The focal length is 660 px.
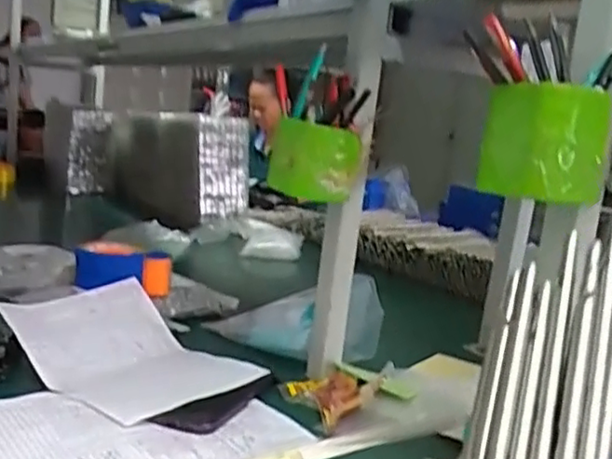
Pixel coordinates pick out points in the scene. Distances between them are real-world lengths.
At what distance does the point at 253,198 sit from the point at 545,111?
66.46 inches

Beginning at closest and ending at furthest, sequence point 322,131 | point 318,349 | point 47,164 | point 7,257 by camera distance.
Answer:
1. point 322,131
2. point 318,349
3. point 7,257
4. point 47,164

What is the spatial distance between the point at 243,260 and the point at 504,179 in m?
1.007

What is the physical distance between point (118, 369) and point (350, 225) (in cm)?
33.3

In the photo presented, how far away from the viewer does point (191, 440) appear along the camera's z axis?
25.34 inches

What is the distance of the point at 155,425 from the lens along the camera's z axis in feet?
2.146

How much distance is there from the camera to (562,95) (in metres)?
0.451

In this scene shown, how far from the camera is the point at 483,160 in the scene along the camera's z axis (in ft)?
1.691

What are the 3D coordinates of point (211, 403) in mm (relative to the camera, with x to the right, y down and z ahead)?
(-101, 188, 709)

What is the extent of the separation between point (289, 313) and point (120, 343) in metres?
0.223

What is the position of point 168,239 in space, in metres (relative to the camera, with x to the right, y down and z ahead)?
(-0.335, 0.025, 1.596)

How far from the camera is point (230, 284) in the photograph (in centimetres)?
143.9

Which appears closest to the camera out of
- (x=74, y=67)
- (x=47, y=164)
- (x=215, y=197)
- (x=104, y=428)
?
(x=104, y=428)

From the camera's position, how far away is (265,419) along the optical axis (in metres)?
0.708

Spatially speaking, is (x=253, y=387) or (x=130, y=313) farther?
(x=130, y=313)

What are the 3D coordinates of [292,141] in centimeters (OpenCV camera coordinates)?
(-1.4, -9.4, 70.2)

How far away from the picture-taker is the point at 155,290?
3.190 ft

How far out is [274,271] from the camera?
1.458 metres

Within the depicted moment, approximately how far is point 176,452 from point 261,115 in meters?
1.994

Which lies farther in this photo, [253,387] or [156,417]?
[253,387]

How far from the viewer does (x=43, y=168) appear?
2.103m

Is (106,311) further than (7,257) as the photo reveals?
No

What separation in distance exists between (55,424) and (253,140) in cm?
210.5
